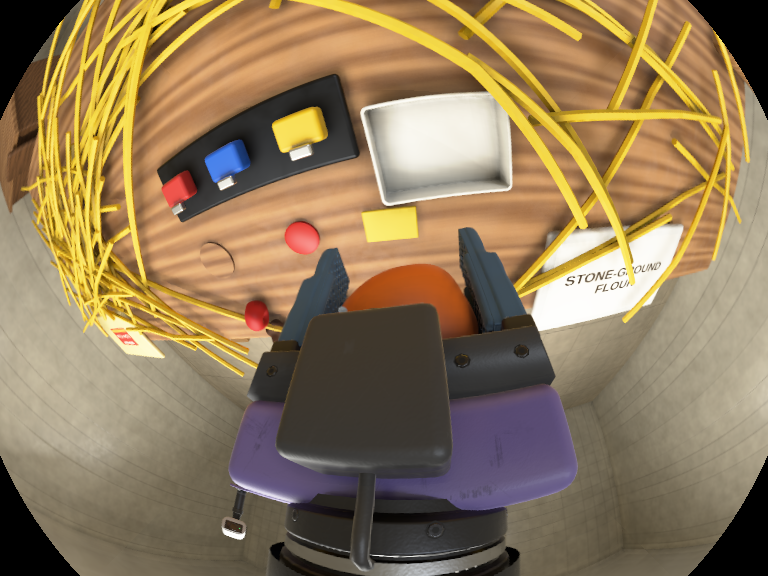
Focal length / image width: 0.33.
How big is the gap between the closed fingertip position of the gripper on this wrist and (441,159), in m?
0.274

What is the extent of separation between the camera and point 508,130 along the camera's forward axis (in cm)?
27.0

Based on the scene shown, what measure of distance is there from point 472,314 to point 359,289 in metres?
0.048

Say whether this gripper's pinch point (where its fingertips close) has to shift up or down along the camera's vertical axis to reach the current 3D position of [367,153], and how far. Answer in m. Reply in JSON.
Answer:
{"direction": "up", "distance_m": 0.189}

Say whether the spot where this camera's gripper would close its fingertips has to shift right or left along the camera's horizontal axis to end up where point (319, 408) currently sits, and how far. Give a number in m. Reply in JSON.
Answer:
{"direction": "left", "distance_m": 0.022}

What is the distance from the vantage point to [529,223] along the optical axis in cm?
41.0

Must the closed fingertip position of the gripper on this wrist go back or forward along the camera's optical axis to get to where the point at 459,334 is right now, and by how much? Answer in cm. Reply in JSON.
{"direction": "back", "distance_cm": 6.5}

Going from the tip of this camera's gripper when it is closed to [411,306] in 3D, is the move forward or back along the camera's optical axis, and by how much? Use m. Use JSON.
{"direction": "back", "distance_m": 0.101}

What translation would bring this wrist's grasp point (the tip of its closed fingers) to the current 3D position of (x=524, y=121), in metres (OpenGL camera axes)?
(0.161, 0.183, -0.071)

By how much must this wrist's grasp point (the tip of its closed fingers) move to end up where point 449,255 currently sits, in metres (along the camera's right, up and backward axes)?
(0.115, 0.042, -0.313)

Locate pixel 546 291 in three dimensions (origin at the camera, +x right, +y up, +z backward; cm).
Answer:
(36.8, -0.8, -49.0)

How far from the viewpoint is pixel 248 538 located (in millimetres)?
2517

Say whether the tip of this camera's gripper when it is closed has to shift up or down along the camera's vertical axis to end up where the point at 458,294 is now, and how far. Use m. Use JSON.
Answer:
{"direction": "down", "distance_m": 0.023}

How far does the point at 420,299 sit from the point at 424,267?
0.019 m

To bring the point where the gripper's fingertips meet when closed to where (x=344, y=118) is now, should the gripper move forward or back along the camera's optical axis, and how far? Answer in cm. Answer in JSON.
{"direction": "forward", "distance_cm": 14.5}

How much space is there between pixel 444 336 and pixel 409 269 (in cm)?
3.0

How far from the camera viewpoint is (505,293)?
0.307 ft

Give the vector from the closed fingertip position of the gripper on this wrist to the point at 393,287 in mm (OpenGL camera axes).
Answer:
(-7, -20, 62)

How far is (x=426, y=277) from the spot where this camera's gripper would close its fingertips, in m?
0.061

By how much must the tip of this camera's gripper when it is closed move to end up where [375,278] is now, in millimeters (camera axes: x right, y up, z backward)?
(-14, -16, 54)
